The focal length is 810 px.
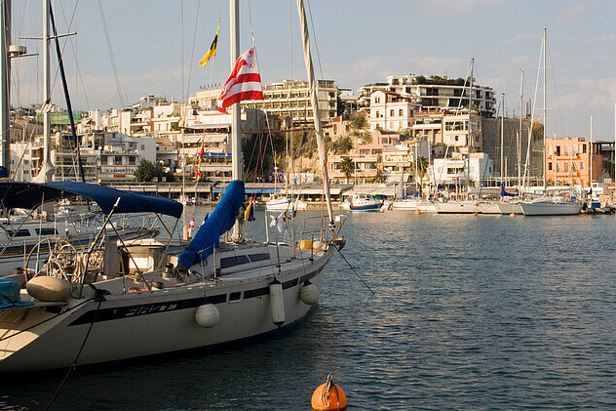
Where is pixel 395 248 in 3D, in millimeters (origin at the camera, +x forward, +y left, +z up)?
(57729, -6228, -3058)

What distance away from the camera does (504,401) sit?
1721 centimetres

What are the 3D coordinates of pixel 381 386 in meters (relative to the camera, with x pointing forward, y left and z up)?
(18.79, -1.71, -4.15)

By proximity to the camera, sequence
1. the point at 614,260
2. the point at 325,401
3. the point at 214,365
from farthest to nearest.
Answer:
the point at 614,260 > the point at 214,365 > the point at 325,401

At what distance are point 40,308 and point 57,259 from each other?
8.12 feet

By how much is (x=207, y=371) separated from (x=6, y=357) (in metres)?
4.41

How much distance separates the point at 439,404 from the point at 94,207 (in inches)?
1455

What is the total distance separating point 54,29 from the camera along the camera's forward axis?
126 ft

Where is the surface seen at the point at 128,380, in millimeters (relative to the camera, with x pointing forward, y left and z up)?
(18758, 3961, -3877)

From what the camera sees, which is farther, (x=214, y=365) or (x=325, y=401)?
(x=214, y=365)

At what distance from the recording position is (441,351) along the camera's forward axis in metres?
22.2

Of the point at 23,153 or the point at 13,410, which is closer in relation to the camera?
the point at 13,410

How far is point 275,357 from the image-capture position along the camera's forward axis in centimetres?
2125

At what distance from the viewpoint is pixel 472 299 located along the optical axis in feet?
105

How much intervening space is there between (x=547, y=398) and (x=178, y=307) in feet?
28.7

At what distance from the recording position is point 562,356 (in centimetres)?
2121

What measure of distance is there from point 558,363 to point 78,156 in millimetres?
23296

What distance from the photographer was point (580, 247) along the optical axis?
56016mm

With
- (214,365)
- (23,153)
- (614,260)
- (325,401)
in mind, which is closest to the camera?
(325,401)

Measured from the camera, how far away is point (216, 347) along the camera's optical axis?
2134 cm

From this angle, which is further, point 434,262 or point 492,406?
point 434,262

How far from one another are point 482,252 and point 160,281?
120ft

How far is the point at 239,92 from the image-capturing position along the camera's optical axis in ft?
74.0
